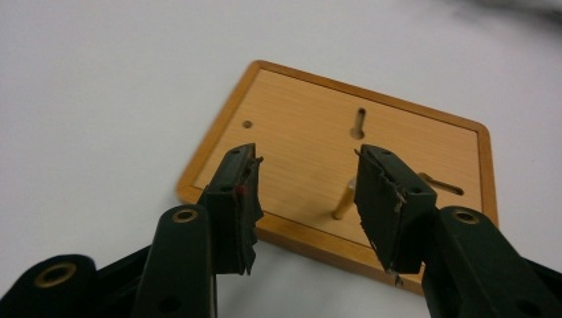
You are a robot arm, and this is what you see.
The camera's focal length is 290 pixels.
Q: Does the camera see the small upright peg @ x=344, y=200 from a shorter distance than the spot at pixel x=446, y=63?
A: yes
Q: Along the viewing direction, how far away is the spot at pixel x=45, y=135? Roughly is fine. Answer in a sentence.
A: From where the picture was taken, the spot at pixel x=45, y=135 is about 19 centimetres away.
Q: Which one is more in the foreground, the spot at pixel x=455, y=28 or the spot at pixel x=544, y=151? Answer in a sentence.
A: Between the spot at pixel x=544, y=151 and the spot at pixel x=455, y=28, the nearer to the camera turns out to be the spot at pixel x=544, y=151.
